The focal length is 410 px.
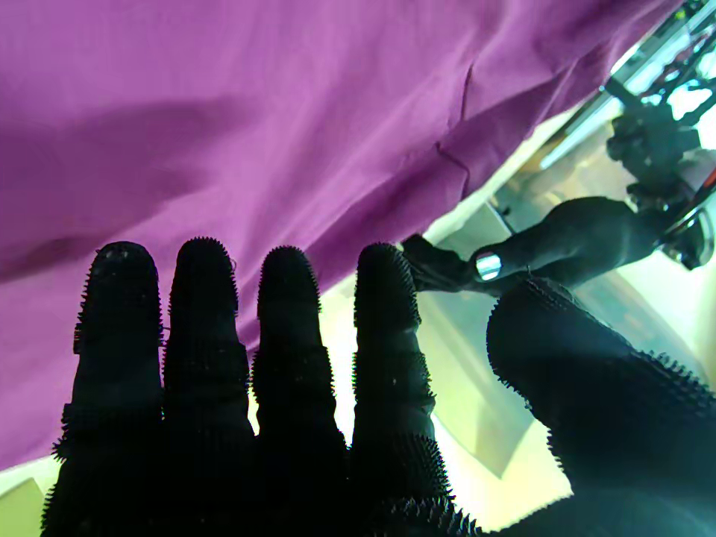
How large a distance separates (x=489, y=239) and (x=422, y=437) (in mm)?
981

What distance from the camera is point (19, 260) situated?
0.107m

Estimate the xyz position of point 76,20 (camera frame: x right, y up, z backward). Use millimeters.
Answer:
(-57, 51, -76)

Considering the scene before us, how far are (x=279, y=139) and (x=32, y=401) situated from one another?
16.9cm

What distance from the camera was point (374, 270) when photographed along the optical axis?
0.112 meters

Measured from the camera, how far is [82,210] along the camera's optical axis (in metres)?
0.111

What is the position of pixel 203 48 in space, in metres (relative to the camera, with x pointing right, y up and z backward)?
(-0.041, 0.059, -0.105)

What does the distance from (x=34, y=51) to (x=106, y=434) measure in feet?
0.254

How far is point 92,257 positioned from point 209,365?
72mm

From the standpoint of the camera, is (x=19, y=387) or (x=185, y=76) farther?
(x=19, y=387)

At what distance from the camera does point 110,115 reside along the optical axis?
0.098 m

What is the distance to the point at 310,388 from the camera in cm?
10.0

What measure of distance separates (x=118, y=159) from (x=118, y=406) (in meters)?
0.071

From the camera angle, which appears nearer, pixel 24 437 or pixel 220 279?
pixel 220 279

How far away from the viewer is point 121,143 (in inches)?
4.19

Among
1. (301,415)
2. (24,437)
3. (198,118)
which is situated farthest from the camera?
(24,437)

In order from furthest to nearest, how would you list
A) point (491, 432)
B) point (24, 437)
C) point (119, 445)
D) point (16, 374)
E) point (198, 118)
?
1. point (491, 432)
2. point (24, 437)
3. point (16, 374)
4. point (198, 118)
5. point (119, 445)

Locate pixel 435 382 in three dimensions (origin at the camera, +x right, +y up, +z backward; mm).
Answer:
(139, -210, -769)

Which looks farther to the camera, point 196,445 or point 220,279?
point 220,279

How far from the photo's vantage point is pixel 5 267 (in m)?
0.105

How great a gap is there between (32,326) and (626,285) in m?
1.940

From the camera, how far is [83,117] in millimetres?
93

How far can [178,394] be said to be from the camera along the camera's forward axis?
8.2 centimetres
